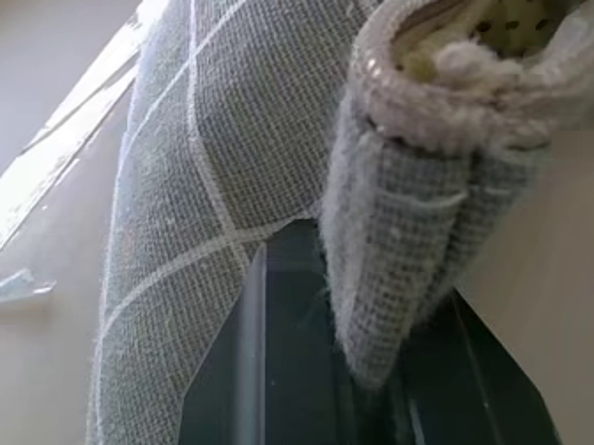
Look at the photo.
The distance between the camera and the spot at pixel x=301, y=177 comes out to 10 cm.
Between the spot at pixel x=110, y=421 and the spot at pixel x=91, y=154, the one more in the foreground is the spot at pixel x=110, y=421.
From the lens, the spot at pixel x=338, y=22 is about 10 cm away.
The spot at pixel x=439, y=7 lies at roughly 7 cm from the camera.
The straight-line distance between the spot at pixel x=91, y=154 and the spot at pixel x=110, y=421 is 13 cm.
